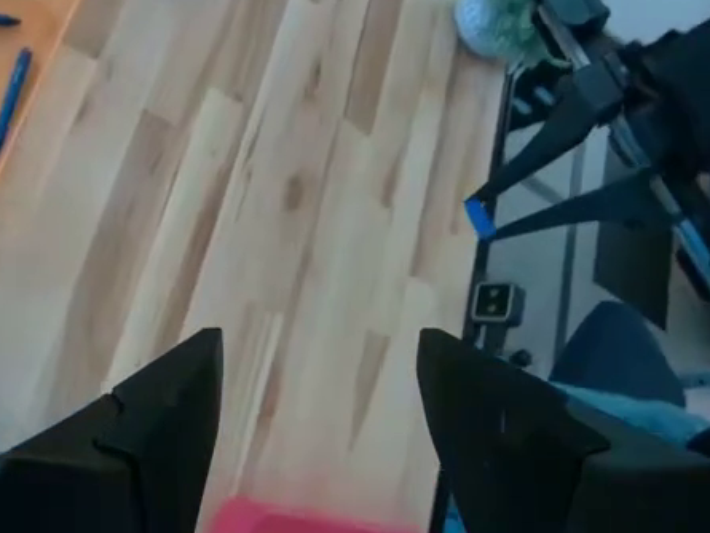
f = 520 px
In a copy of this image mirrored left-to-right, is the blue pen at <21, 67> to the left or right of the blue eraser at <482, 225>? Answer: right
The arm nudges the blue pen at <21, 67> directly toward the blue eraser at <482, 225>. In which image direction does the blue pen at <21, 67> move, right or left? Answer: right
